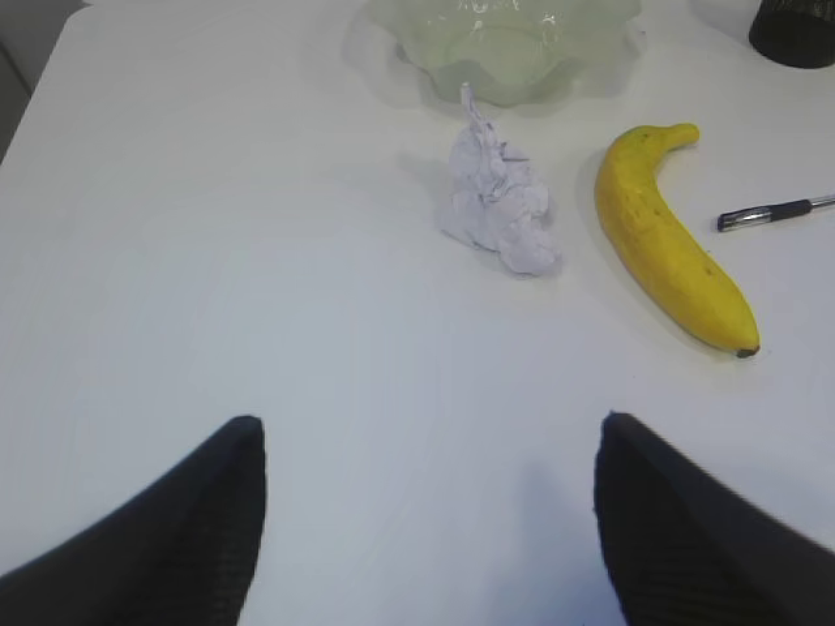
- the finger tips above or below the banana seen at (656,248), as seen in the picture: Below
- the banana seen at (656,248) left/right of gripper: Right
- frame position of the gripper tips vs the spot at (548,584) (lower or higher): Higher
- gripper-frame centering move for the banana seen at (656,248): 5.5 inches right, 1.7 inches down
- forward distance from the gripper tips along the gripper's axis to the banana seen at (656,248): 10.8 inches
